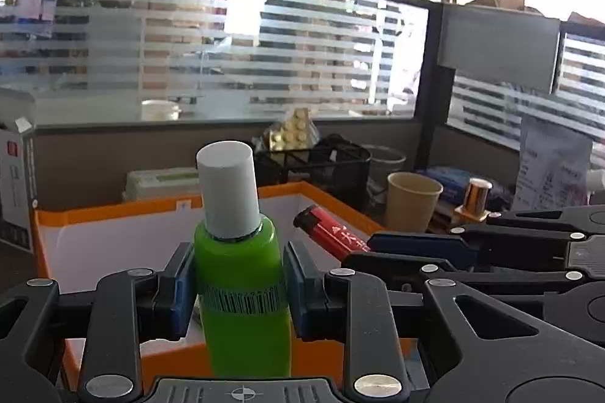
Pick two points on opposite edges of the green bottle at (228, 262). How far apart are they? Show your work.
Physical size ≈ 2.4 cm
Edges: (195, 267), (280, 255)
Size in pixels = √((280 − 195)² + (267 − 255)²) = 86 px
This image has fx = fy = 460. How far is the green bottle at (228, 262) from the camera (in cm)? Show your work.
Distance from the camera = focal length × physical size / size in pixels = 460 × 2.4 / 86 = 12.8 cm
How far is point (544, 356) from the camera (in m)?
0.059
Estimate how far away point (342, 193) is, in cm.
61.8
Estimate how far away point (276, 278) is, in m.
0.122
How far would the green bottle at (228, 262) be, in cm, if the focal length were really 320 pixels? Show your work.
Distance from the camera = focal length × physical size / size in pixels = 320 × 2.4 / 86 = 8.9 cm
